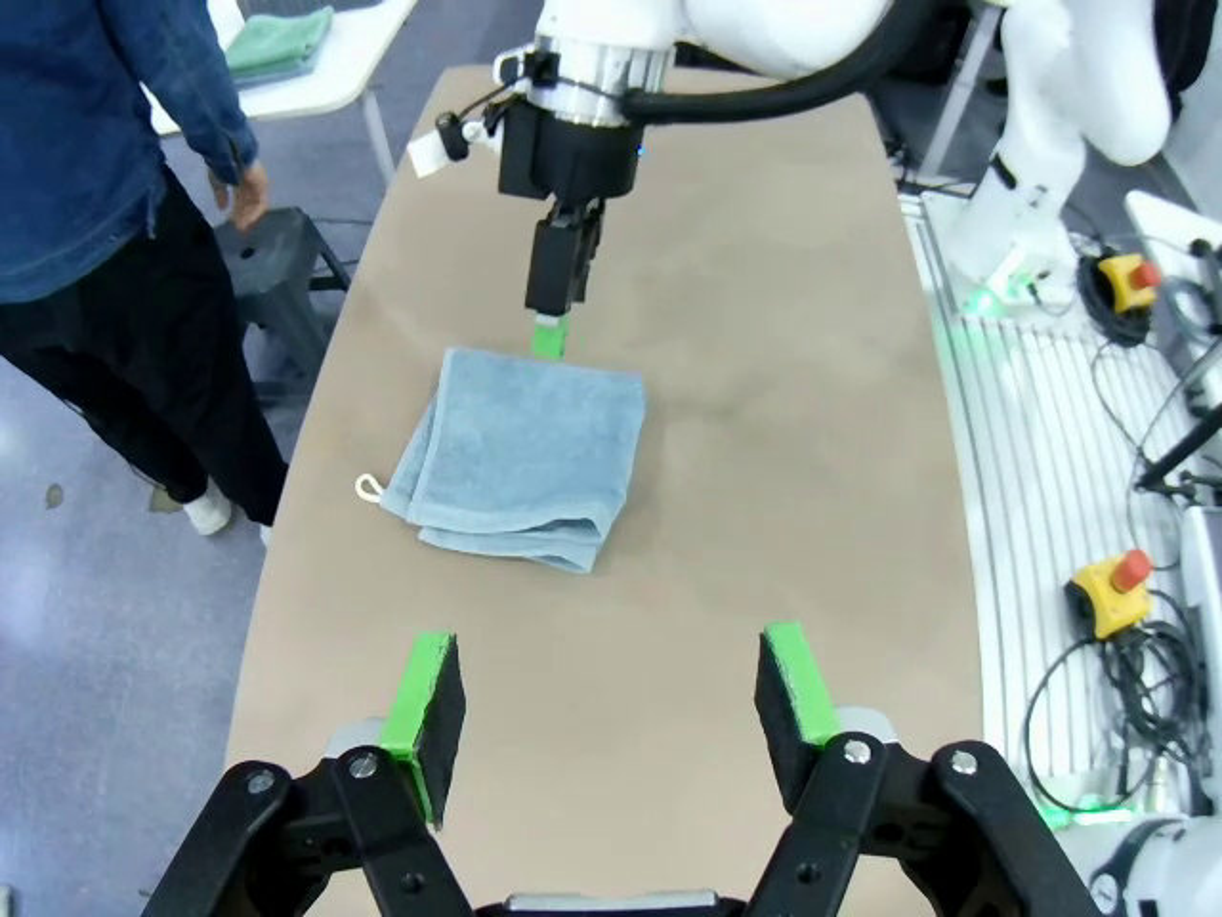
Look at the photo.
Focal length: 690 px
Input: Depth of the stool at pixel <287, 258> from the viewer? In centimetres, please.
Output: 131.9
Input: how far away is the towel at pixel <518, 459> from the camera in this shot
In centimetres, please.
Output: 57.6
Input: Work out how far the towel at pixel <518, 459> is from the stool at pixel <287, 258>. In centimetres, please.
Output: 105.7
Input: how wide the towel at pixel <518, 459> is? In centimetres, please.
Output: 19.5
